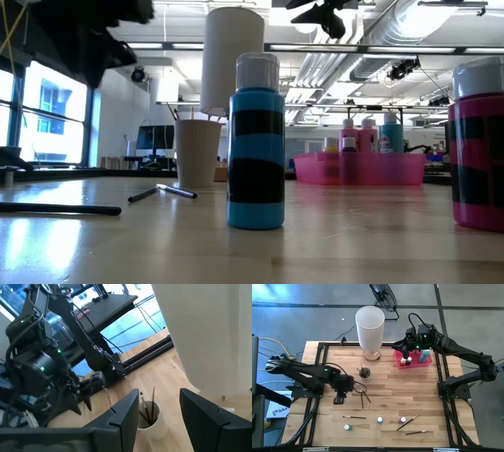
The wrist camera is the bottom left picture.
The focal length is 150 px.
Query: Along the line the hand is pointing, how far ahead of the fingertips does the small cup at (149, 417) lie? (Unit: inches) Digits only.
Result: 10.1
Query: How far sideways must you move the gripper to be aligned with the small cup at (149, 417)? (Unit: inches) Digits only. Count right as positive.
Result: -0.2
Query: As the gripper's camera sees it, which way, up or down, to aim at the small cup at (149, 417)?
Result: down
